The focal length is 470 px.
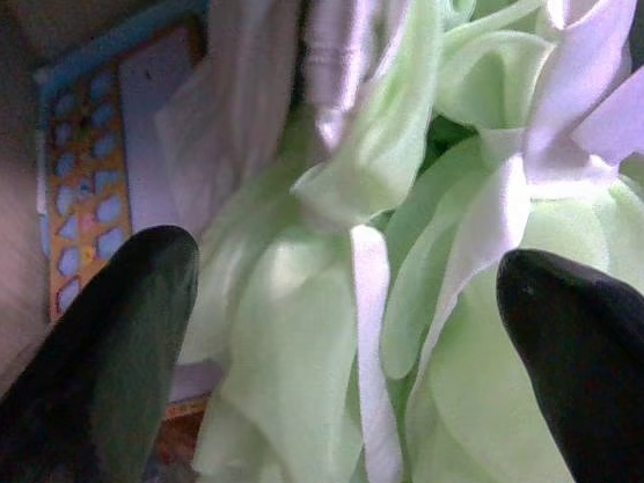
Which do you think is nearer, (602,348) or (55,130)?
(602,348)

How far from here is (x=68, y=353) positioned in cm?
6.0

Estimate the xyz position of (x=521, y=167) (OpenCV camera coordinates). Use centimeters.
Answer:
(6.7, -2.5, 15.9)

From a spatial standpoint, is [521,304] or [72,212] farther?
[72,212]

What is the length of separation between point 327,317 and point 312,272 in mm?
22

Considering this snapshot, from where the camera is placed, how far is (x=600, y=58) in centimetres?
13.5

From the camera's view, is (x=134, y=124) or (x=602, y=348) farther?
(x=134, y=124)

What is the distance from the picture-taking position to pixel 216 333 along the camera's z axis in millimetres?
236

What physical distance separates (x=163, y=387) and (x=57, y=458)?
1.19 inches

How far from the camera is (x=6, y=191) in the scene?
1.346 ft

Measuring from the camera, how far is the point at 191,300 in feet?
0.329

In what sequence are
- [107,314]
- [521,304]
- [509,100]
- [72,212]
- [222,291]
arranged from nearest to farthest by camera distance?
1. [107,314]
2. [521,304]
3. [509,100]
4. [222,291]
5. [72,212]

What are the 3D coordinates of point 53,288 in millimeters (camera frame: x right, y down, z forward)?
(-244, 43, 428)

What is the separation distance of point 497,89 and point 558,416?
0.101 meters

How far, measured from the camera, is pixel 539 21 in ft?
0.434

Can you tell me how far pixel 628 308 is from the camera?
7.1cm

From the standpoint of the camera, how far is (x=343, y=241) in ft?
0.646

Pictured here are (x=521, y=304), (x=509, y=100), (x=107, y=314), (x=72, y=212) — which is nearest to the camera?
(x=107, y=314)

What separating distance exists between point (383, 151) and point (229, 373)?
0.142 meters

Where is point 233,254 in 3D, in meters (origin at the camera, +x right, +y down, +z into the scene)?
(-0.044, 0.006, 0.236)

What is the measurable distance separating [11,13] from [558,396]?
1.862 feet

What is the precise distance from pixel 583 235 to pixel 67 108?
1.643 ft

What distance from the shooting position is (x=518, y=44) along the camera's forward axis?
13.6 cm
